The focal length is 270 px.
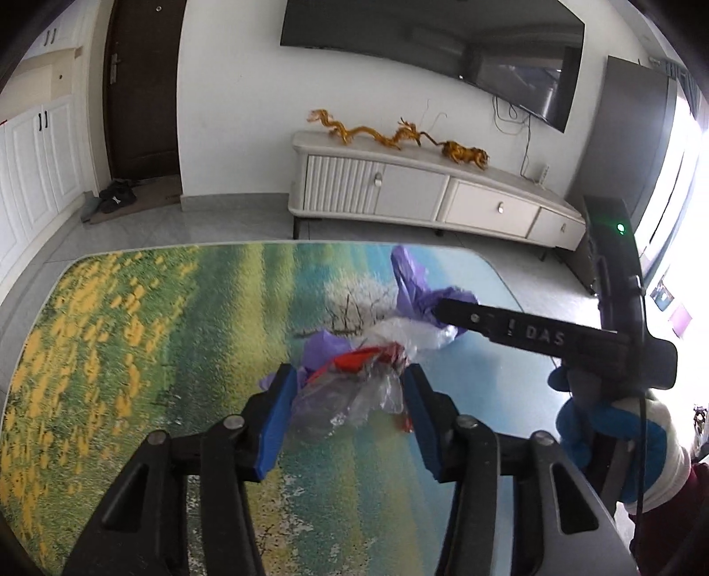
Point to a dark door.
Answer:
(138,88)

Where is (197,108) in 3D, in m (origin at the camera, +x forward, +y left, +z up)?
(0.849, 0.683, 0.847)

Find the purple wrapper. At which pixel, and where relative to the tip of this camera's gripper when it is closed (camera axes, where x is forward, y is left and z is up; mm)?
[412, 287], offset (81, -49, 43)

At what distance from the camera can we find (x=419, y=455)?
150 mm

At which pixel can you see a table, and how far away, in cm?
[133, 355], 16.3 cm

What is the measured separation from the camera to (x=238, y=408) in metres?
0.156

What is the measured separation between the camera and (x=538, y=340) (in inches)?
4.43

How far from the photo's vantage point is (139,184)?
4.655 ft

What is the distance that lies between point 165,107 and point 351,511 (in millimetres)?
2136

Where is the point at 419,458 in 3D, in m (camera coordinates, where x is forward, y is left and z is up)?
(0.149, -0.044, -0.102)

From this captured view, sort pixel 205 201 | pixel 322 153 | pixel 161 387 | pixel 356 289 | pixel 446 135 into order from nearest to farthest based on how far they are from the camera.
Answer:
pixel 161 387, pixel 356 289, pixel 322 153, pixel 446 135, pixel 205 201

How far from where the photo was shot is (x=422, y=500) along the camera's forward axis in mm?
128

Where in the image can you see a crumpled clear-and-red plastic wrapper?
(355, 381)

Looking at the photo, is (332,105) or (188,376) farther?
(332,105)

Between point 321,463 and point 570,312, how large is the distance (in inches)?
59.74

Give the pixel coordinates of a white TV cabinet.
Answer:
(421, 194)

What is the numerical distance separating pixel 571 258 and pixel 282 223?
187.9 cm

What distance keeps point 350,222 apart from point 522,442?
1289 millimetres

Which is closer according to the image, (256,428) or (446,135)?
(256,428)

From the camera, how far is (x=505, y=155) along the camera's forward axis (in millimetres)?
1196

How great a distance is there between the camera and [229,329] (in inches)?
7.83

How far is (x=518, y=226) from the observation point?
1.207m
